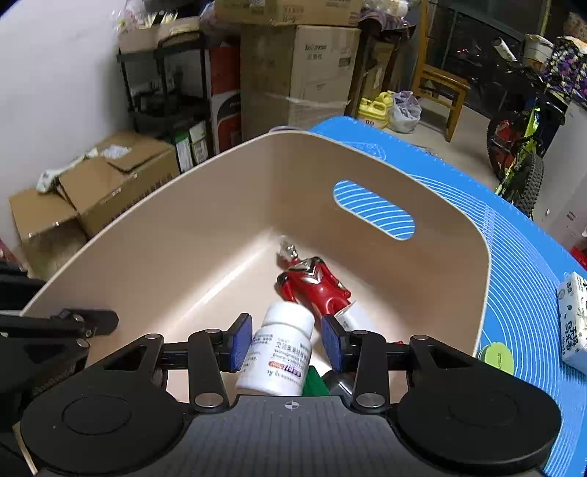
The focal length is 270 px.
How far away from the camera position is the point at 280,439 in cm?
4.6

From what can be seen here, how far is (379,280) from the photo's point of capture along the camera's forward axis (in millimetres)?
264

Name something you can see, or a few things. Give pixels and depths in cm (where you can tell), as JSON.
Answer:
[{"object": "white pill bottle", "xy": [279, 352]}, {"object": "tissue pack", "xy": [572, 323]}, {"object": "green lid", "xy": [497, 354], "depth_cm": 21.2}]

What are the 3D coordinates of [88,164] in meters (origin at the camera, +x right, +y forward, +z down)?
(-0.697, 0.710, -0.325)

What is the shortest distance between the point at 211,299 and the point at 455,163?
65.32 inches

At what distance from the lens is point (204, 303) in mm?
245

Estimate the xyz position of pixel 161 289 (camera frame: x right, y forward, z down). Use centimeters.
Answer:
(-10.6, 20.4, 2.5)

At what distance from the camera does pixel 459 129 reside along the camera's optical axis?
1737 mm

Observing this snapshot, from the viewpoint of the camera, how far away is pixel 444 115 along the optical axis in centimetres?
183.5

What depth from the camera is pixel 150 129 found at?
896 mm

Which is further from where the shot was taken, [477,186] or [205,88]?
[205,88]

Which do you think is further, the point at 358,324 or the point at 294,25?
the point at 294,25

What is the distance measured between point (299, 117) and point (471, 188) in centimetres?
66.7

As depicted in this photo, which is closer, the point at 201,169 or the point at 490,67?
the point at 201,169

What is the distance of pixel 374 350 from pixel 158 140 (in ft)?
3.35

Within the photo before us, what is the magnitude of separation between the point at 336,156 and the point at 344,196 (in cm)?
13.7

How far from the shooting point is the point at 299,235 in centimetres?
29.3

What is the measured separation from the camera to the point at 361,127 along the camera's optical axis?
49.9 centimetres
